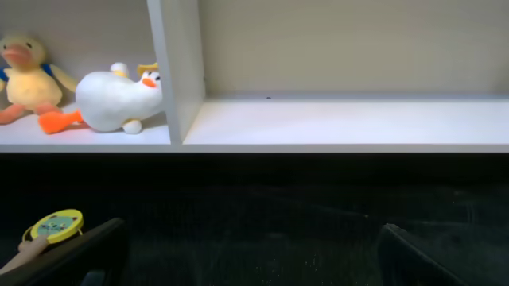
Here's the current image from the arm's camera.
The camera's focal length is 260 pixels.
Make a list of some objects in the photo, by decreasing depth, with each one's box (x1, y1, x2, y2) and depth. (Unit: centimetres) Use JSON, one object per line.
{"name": "yellow duck plush toy", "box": [0, 36, 76, 125], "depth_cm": 37.9}
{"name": "white duck plush toy", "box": [39, 63, 162, 134], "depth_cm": 31.4}

